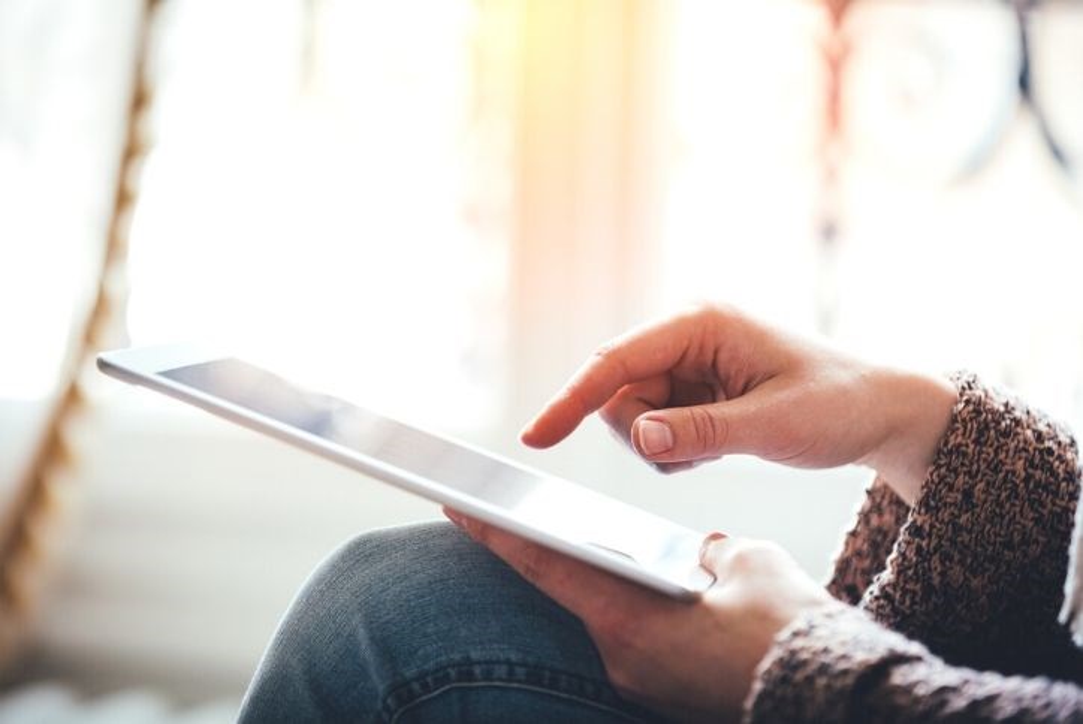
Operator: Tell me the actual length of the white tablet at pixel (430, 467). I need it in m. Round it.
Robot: Roughly 0.23 metres
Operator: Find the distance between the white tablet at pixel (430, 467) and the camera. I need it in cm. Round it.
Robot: Roughly 59 centimetres
